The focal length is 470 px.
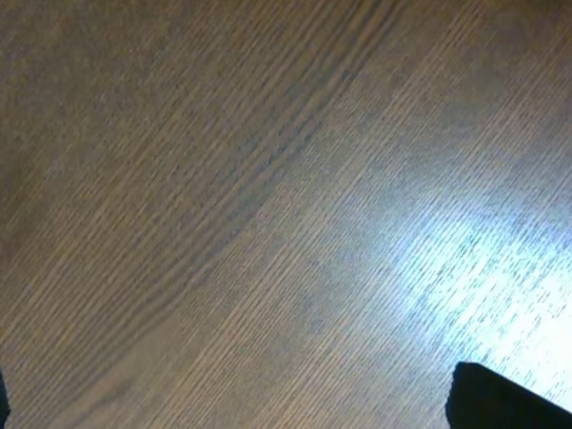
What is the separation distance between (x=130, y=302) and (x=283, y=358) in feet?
0.282

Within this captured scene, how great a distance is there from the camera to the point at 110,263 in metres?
0.226

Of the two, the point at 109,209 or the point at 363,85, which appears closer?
the point at 109,209

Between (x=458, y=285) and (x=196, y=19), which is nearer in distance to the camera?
(x=196, y=19)

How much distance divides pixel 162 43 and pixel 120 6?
1.07 inches

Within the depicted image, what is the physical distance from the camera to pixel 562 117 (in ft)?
0.912

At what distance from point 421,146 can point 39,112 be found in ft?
0.651

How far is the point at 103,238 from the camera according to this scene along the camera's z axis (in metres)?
0.225

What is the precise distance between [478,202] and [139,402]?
21.1cm

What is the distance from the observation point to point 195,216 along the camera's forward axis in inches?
9.23

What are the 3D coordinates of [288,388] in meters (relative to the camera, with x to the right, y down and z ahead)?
(0.000, 0.093, 0.250)

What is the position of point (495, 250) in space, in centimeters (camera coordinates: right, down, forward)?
(11.4, 2.0, 27.3)

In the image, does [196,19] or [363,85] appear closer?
[196,19]

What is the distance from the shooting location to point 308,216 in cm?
24.8

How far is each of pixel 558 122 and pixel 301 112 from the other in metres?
0.145

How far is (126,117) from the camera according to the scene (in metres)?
0.224

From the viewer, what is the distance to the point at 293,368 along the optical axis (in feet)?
0.821

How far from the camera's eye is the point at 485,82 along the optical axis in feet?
0.875

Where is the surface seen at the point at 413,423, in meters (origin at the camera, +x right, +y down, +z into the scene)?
(0.070, 0.116, 0.268)

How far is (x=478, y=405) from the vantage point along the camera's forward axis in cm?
9.0

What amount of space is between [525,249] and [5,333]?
0.282 meters
